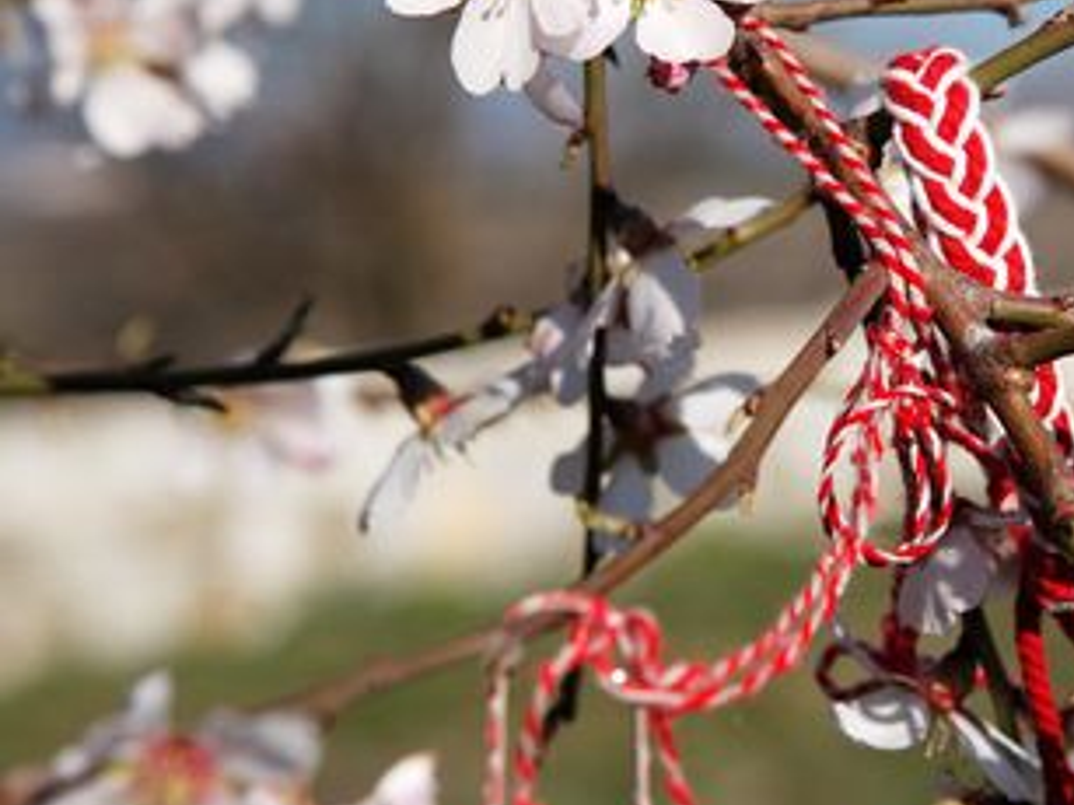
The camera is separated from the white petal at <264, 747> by 505 mm.
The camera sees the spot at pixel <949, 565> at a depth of 441 mm.
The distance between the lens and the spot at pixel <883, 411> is 429 mm.
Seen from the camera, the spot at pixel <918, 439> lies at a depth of 432 mm.
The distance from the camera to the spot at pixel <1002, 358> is 419 mm.
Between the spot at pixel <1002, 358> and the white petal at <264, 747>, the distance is 149 mm.
